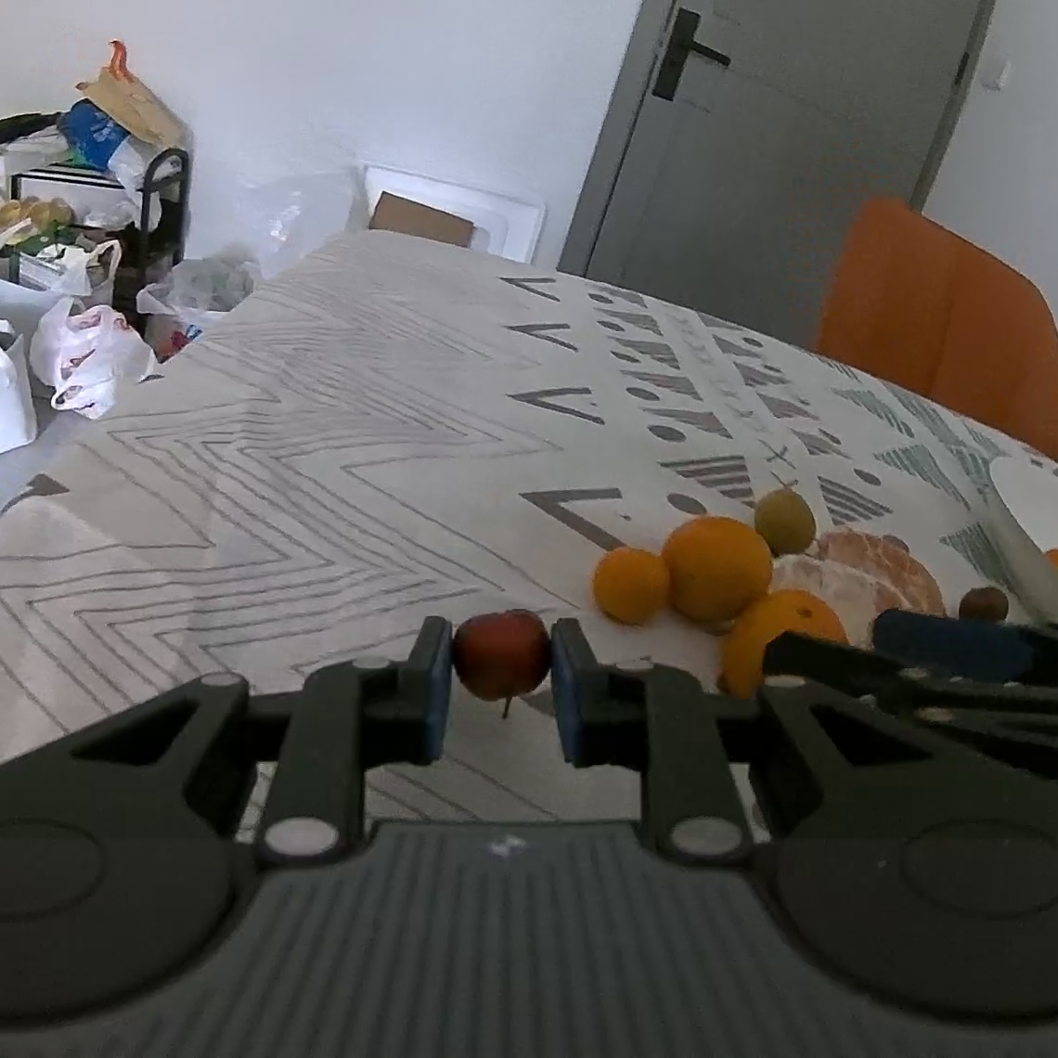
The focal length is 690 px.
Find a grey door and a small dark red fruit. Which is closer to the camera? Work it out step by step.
Grey door: pixel (782, 66), depth ≈ 135.8 cm
Small dark red fruit: pixel (501, 655), depth ≈ 13.4 cm
Depths: 13.4 < 135.8
Answer: small dark red fruit
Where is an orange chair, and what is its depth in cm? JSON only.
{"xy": [949, 326], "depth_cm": 77.0}
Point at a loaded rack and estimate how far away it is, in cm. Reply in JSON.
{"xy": [68, 224], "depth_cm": 142.1}
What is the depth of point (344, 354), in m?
0.310
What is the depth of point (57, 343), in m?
1.196
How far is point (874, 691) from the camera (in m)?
0.149
